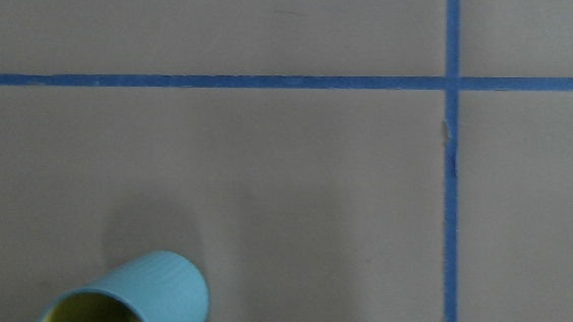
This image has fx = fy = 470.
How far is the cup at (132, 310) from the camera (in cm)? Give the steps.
Actual size ~ 11.2 cm
Edge pixels: (46, 310), (207, 310)
Size in the image = 207 - 46 = 161 px
Distance = focal length * actual size / size in the image = 470 * 11.2 / 161 = 32.7 cm
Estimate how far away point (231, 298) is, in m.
0.377
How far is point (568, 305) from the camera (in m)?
0.349
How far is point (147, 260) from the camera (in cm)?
35.6
